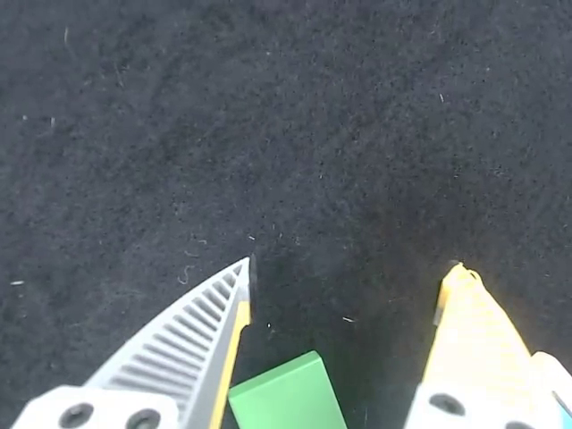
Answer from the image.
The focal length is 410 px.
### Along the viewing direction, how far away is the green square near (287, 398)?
5.5 inches

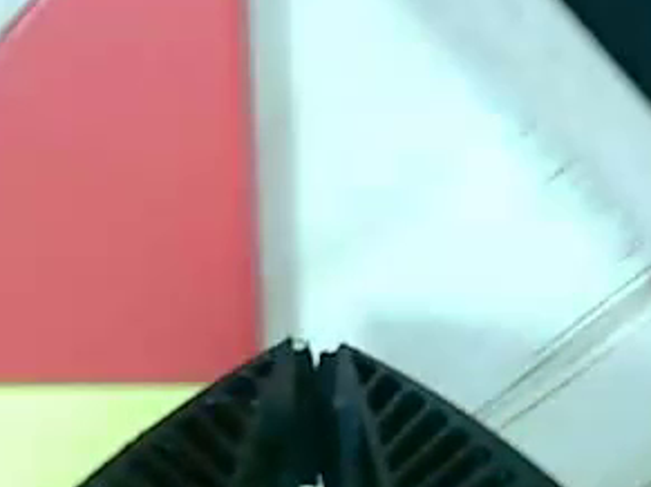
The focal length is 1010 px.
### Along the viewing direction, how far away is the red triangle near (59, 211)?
5.0 inches

